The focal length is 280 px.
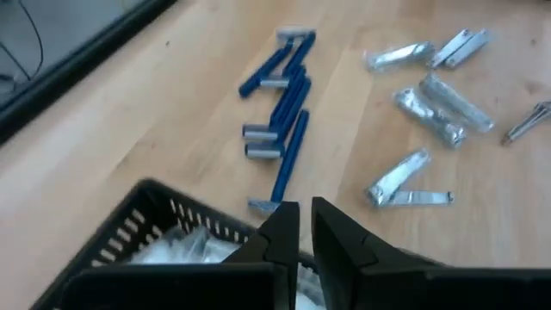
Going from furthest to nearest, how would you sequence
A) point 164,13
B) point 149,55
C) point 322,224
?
point 164,13
point 149,55
point 322,224

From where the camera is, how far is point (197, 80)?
12.07 inches

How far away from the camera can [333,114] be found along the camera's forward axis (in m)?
0.280

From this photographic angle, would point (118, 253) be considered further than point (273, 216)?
Yes

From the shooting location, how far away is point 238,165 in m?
0.246

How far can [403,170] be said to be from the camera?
0.239 meters

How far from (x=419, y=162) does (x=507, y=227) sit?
80 millimetres

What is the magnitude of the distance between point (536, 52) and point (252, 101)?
35.3cm

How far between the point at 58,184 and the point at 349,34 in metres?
0.355

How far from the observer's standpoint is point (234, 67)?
1.048 ft

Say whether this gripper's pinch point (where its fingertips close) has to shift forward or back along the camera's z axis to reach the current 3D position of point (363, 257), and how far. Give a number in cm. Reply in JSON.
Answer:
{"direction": "back", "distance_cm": 4.8}

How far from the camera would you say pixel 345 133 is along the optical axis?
26.7 cm

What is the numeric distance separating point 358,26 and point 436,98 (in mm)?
149

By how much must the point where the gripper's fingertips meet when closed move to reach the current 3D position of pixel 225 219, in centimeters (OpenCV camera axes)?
(-4.1, 1.8, 5.7)

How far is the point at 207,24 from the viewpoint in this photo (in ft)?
1.202

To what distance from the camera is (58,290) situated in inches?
5.63

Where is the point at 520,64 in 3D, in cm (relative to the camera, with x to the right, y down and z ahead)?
(28.7, -11.1, 32.6)

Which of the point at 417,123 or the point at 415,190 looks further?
the point at 417,123

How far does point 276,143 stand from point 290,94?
2.61 inches

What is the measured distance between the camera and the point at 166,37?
35.1 centimetres

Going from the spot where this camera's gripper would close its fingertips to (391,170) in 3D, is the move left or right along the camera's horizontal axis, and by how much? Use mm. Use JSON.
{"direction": "right", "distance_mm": 87}

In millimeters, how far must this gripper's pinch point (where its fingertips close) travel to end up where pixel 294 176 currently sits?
131

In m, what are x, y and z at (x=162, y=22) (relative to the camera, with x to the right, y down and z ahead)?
(-0.153, -0.179, 0.367)

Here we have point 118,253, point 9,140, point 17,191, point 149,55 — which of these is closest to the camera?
point 118,253

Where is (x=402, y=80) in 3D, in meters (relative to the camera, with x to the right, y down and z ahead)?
(0.139, -0.086, 0.309)

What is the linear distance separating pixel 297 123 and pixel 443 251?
158 millimetres
